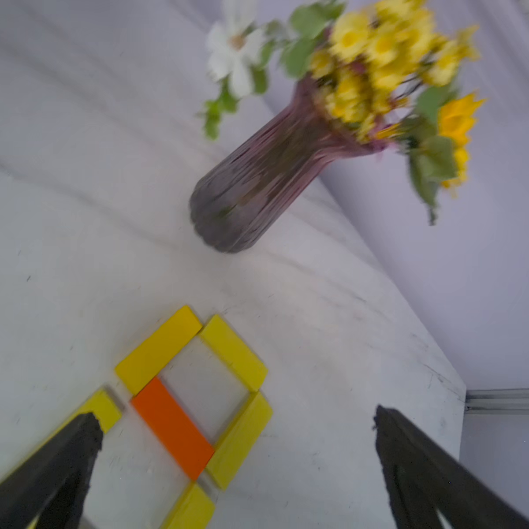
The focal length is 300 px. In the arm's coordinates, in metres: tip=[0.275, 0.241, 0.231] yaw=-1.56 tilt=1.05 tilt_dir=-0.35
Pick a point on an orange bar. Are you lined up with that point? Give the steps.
Orange bar: at (173, 427)
Going straight down, the gripper lands at: (106, 428)
Offset right in the picture: about 0.056 m
Offset up in the picture: about 0.000 m
Picture right, in the arm's axes = (cos(yaw), sin(yaw)) = (cos(-1.56), sin(-1.56)) = (0.011, -1.000)
Picture up, in the arm's axes = (-sin(yaw), cos(yaw)) = (1.000, 0.011)
Move = offset right * picture right + offset up * picture up = 0.056 * (0.011, -1.000) + 0.000 * (1.000, 0.011) = (0.001, -0.056) m
Target = tip + move = (0.275, 0.241) + (0.001, -0.056) = (0.276, 0.185) m
Distance to move = sqrt(0.001^2 + (-0.056)^2) = 0.056 m
Lined up (within 0.02 m)? 0.056 >= 0.02, so no
